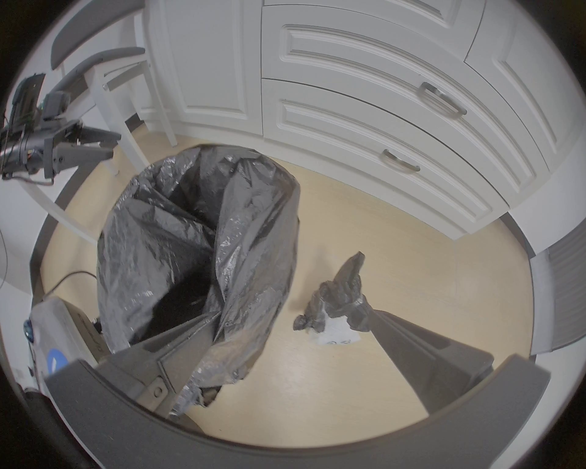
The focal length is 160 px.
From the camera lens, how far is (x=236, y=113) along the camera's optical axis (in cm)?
40.0

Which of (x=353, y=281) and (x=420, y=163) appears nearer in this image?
(x=353, y=281)

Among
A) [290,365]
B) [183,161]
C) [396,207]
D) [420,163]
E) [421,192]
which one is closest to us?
[183,161]

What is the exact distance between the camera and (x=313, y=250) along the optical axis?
0.39 meters

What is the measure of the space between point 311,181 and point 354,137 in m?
0.19

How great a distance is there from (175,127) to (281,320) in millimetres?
859

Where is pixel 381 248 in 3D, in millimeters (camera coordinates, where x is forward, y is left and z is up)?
(410, -250, -38)

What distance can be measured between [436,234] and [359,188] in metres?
0.34

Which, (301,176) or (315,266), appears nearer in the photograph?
(315,266)

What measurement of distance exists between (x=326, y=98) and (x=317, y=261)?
388 millimetres

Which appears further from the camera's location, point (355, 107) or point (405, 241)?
point (405, 241)

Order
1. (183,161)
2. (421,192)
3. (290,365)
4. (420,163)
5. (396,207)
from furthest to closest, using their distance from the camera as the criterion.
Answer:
(396,207) → (421,192) → (420,163) → (290,365) → (183,161)

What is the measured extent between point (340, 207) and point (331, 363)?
15.89 inches

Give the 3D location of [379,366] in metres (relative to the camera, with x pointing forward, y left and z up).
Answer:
(0.274, -0.201, -0.307)

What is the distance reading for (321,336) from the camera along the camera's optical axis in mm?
259

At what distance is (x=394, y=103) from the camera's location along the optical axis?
0.766 feet

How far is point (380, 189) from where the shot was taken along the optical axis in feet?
1.48

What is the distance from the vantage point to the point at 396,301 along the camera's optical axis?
347 millimetres

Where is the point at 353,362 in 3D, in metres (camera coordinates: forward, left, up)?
(0.278, -0.133, -0.283)

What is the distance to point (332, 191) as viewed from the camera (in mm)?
480

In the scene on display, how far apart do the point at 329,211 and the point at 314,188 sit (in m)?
0.09

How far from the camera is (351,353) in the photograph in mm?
288

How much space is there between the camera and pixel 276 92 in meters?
0.31
